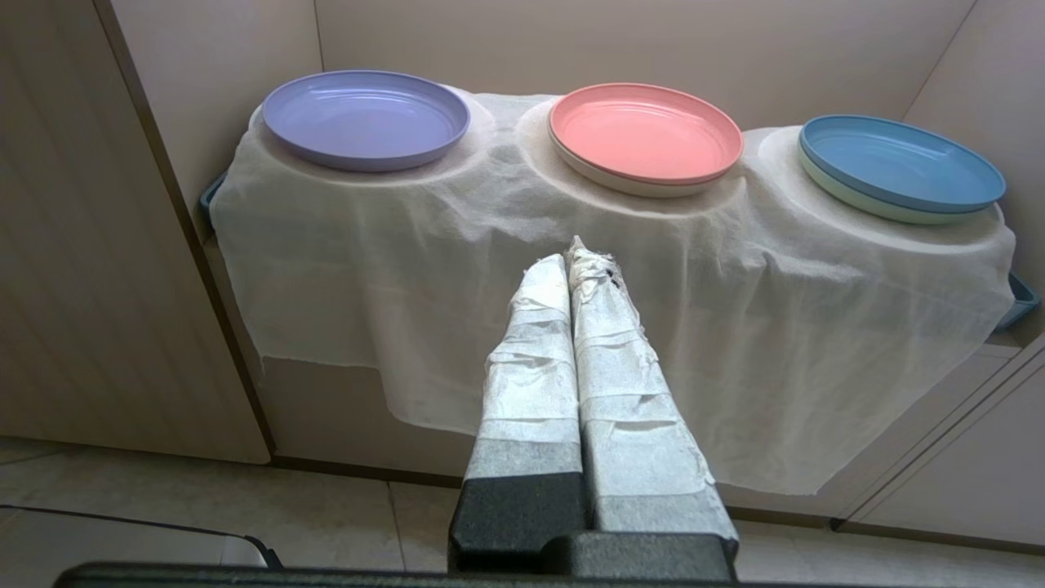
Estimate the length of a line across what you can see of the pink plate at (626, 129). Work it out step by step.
Actual span ≈ 19.6 cm
Edges: (550, 114), (740, 152)
Apparent span = sqrt((740 - 550)^2 + (152 - 114)^2) = 194 px
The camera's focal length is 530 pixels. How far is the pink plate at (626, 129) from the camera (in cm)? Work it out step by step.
Distance from the camera = focal length * actual span / apparent span = 530 * 19.6 / 194 = 53.5 cm
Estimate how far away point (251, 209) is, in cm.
46.1
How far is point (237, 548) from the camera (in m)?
0.460
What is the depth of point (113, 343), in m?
0.563
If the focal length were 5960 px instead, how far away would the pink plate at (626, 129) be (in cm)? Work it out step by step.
Distance from the camera = focal length * actual span / apparent span = 5960 * 19.6 / 194 = 602.1 cm
